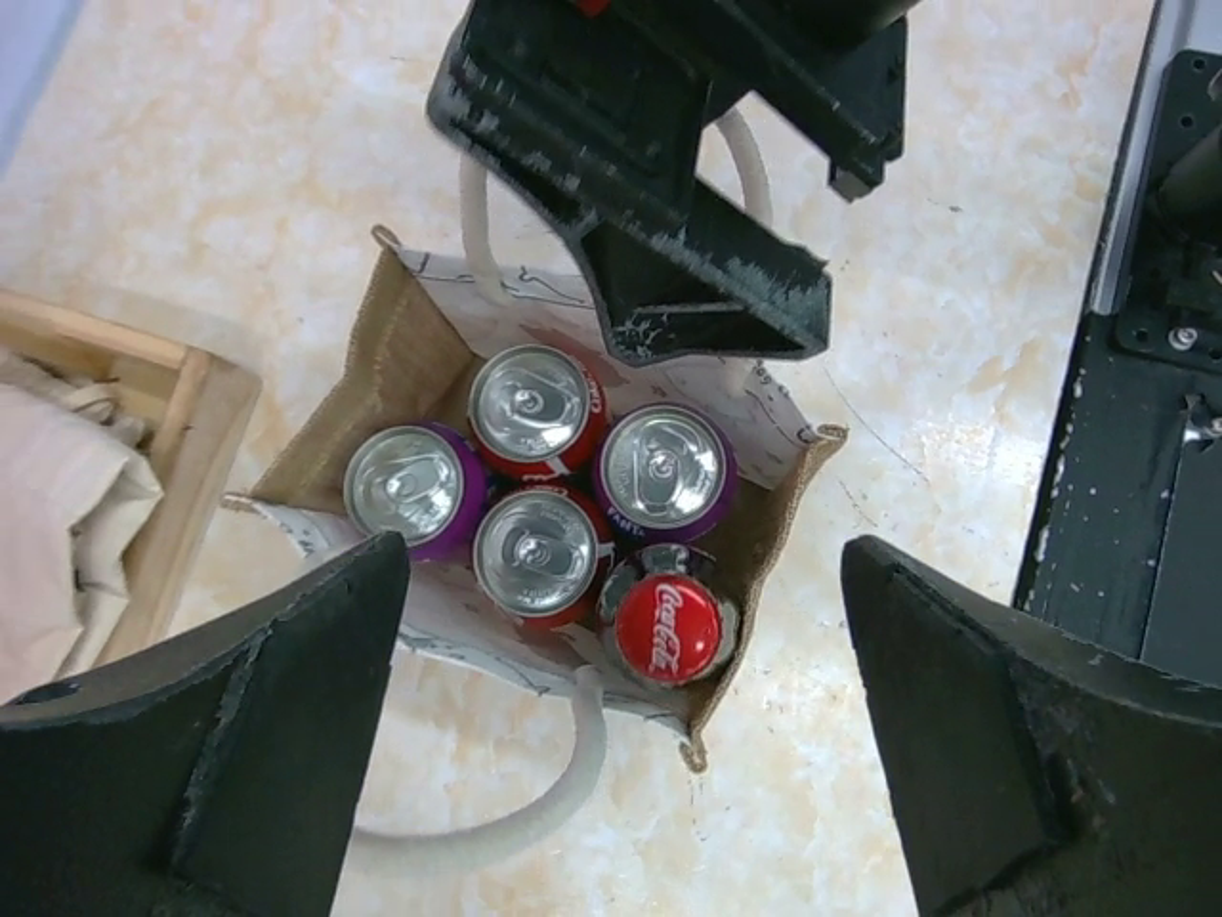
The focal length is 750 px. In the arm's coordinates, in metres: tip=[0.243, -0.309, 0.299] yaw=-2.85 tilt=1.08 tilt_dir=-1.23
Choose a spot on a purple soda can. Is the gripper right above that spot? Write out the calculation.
Purple soda can: at (663, 469)
Going straight down, the gripper lands at: (642, 568)
Gap right in the image ≈ -0.002 m
Gap up in the image ≈ 0.052 m
Image right, in the arm's axes = (cos(yaw), sin(yaw)) = (cos(-2.85), sin(-2.85)) = (-0.958, -0.287)
Image up, in the arm's axes = (-sin(yaw), cos(yaw)) = (0.287, -0.958)
Move = gap right × image right + gap up × image up = -0.002 × (-0.958, -0.287) + 0.052 × (0.287, -0.958) = (0.017, -0.049) m
Target = tip + move = (0.243, -0.309) + (0.017, -0.049) = (0.260, -0.358) m
Distance to move = √(0.017² + (-0.049)²) = 0.052 m
Lined up (within 0.02 m)? 0.052 ≥ 0.02, so no
